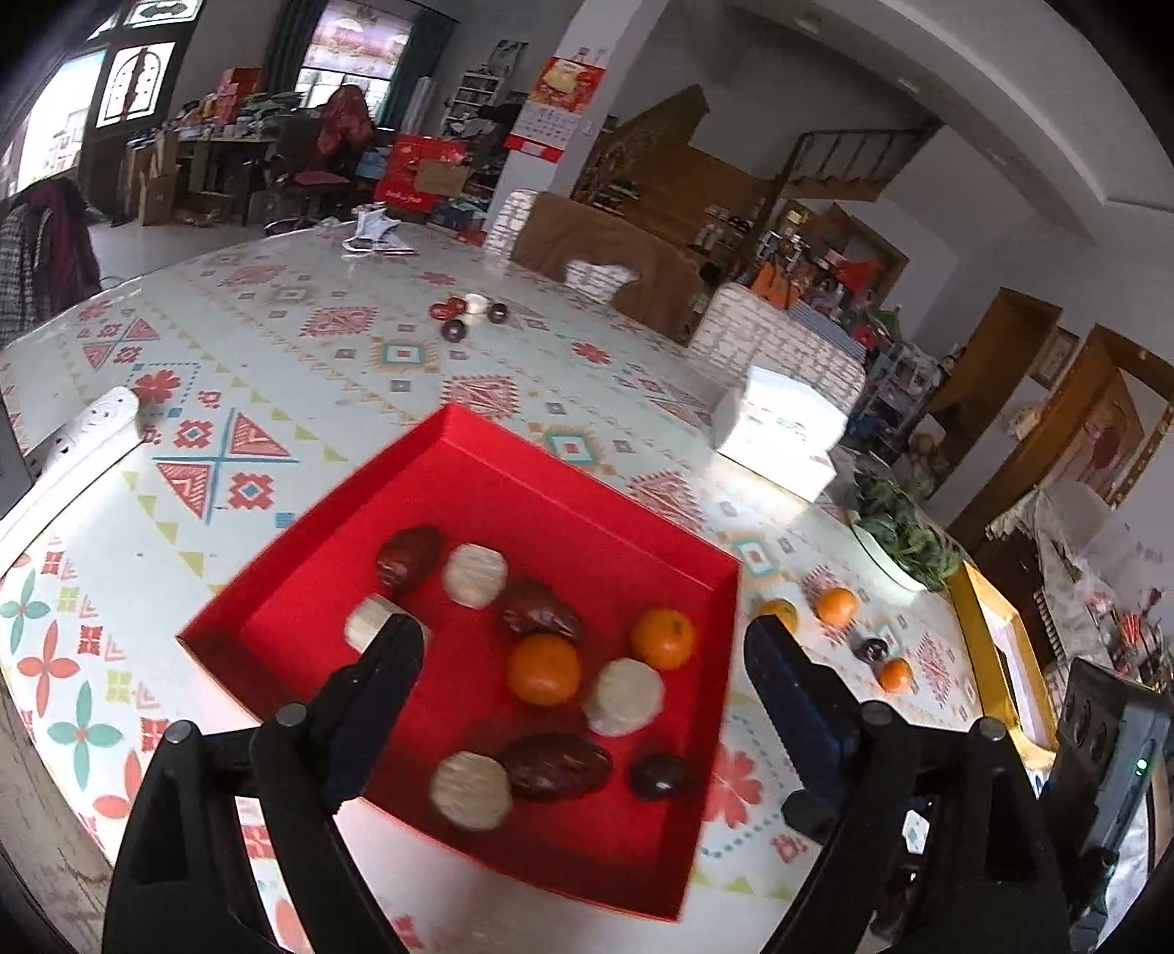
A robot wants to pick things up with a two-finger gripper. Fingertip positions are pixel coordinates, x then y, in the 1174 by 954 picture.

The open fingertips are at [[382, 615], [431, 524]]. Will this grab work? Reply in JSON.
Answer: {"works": true}

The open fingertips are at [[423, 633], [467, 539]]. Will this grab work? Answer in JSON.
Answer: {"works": false, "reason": "slips"}

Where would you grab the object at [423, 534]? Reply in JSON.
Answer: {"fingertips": [[369, 624], [445, 520]]}

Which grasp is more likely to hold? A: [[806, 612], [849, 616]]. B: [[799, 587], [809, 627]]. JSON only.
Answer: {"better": "A", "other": "misses"}

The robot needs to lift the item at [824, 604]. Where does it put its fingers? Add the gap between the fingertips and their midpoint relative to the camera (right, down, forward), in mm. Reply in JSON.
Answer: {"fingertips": [[813, 594], [842, 636]], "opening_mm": 46, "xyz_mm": [207, 102, 335]}

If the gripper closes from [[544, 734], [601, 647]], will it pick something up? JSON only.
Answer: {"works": false, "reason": "slips"}

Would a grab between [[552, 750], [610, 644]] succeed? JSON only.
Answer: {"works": false, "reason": "blocked"}

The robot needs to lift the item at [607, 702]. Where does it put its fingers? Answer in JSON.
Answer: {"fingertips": [[586, 771], [641, 659]]}

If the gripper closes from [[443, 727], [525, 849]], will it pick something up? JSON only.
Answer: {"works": true}

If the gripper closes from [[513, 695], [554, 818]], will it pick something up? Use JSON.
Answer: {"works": false, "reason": "blocked"}

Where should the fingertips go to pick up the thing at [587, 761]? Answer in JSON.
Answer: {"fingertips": [[494, 727], [539, 831]]}

